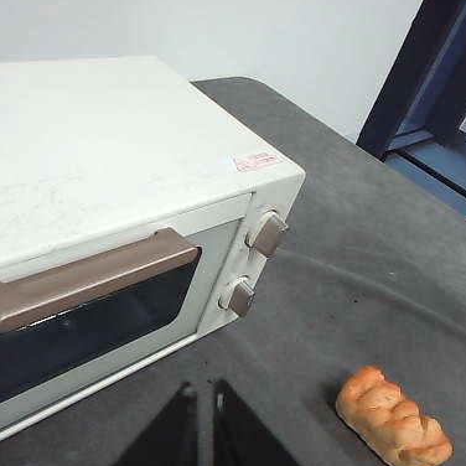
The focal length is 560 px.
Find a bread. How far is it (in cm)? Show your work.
Pixel: (393, 422)
Opposite edges: (371, 449), (413, 402)
Span in pixels = √((413 − 371)² + (449 − 402)²) = 63 px
Physical span ≈ 5.7 cm
Depth = focal length × physical span ÷ span in pixels = 560 × 5.7 ÷ 63 = 50.7 cm
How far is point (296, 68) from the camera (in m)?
1.281
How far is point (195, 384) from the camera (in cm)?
52.5
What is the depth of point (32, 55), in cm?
79.0
